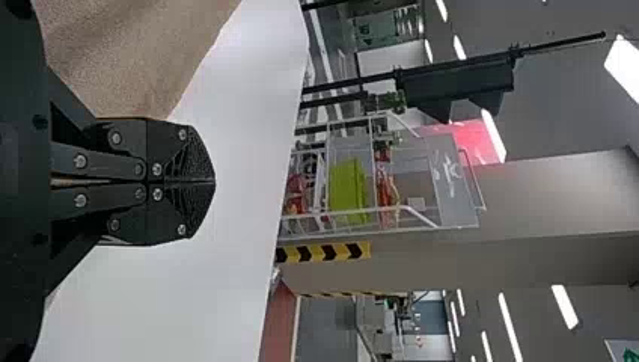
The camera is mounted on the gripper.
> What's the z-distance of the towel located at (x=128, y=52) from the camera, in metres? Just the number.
0.29
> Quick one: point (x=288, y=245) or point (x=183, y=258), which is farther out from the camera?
point (x=288, y=245)
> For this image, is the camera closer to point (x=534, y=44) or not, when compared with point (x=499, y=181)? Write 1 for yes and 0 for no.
0
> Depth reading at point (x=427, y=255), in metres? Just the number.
2.36
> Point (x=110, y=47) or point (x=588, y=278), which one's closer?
point (x=110, y=47)
